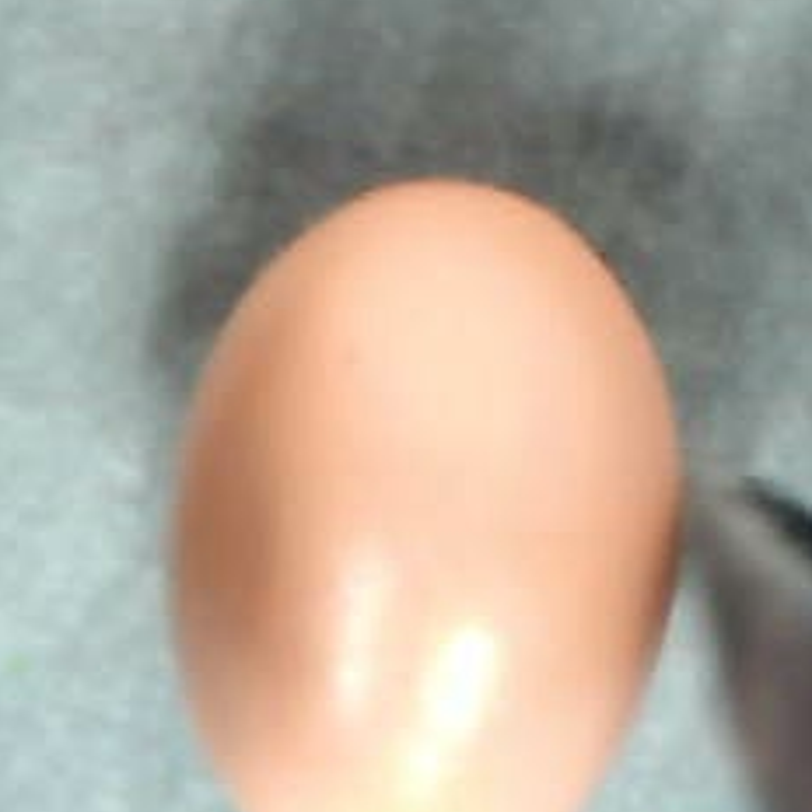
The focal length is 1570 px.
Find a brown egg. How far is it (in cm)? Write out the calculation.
Position in the image: (421, 579)
Edge pixels: (180, 510), (674, 568)
Size in pixels = sqrt((674 - 180)^2 + (568 - 510)^2) = 497 px
True size ≈ 4.0 cm
Distance = focal length * true size / size in pixels = 1570 * 4.0 / 497 = 12.6 cm
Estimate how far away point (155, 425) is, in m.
0.158
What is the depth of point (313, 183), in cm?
15.7
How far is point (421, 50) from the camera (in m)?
0.156
